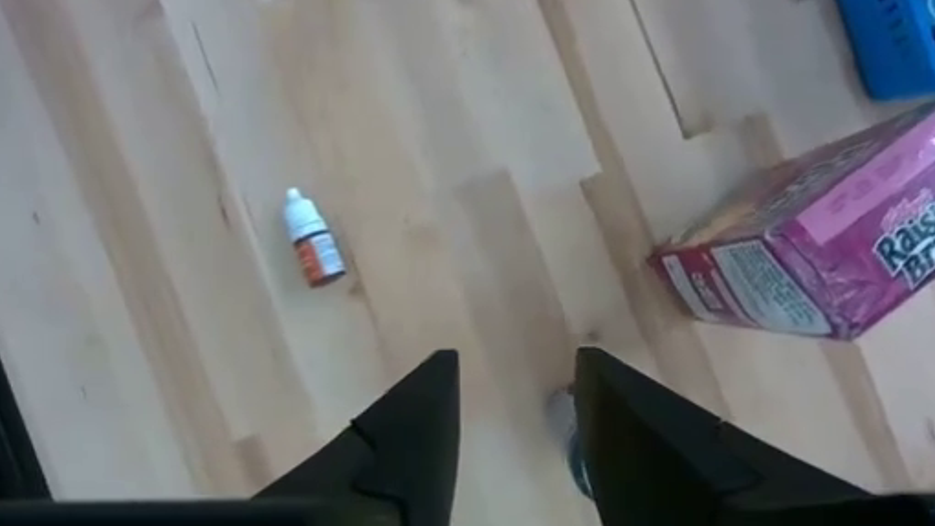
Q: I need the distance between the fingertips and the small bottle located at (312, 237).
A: approximately 19.7 cm
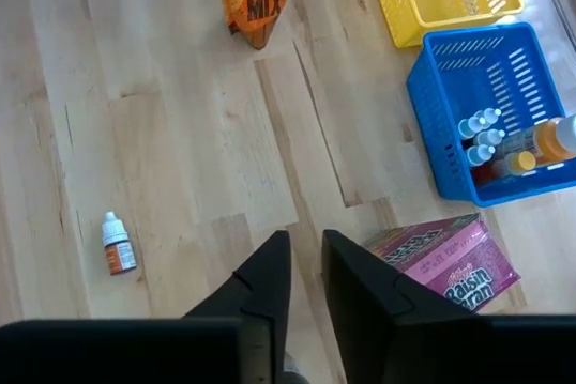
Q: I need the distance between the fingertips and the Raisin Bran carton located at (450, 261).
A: approximately 11.1 cm
